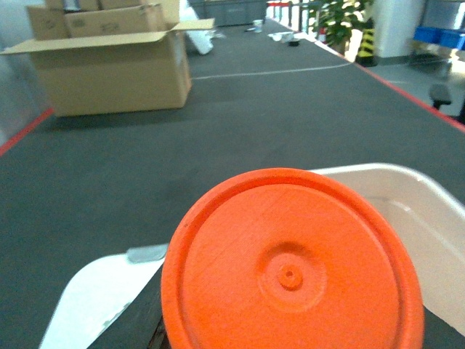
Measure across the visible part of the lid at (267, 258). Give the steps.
Physical size ≈ 5.3 cm
Edges: (166, 258), (409, 258)
Size in pixels = 409 - 166 = 243 px
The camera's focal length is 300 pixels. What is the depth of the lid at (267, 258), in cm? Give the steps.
Distance = focal length * physical size / size in pixels = 300 * 5.3 / 243 = 6.5 cm
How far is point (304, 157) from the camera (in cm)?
71.9
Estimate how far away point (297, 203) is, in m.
0.07
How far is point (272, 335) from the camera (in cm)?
6.0
